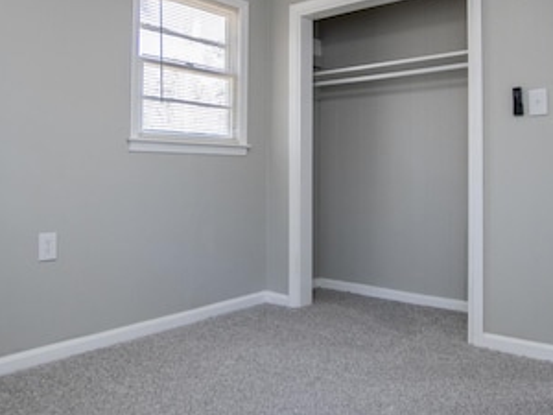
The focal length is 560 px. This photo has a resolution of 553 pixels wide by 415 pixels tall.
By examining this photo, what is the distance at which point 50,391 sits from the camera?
2414 millimetres

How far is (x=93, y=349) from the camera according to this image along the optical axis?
296cm

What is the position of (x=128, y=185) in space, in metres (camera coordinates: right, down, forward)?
(-0.82, -0.13, 3.11)

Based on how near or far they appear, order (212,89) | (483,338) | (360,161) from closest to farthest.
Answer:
(483,338), (212,89), (360,161)

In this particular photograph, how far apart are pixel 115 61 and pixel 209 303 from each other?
160 cm

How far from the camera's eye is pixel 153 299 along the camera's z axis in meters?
3.28

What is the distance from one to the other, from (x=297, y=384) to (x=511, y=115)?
5.64ft

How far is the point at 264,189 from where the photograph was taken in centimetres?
402

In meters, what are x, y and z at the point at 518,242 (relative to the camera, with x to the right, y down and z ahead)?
(1.24, 0.17, 2.88)

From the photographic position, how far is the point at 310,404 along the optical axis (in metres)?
2.27

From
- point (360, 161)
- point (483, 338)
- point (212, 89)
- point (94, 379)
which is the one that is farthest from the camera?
point (360, 161)

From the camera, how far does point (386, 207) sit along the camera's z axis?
4.18m

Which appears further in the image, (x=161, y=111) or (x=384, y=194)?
(x=384, y=194)

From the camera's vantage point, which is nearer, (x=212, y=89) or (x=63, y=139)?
(x=63, y=139)

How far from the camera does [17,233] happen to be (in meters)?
2.65

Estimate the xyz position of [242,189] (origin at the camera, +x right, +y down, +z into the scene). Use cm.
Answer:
(-23, -14, 384)

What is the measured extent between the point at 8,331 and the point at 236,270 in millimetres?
1536

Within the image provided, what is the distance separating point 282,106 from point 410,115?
0.93m

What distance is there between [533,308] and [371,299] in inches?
56.9

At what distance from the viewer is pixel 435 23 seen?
384 cm

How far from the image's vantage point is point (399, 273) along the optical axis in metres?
4.14

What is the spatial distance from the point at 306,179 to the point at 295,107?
506mm

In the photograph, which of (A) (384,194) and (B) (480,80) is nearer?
(B) (480,80)
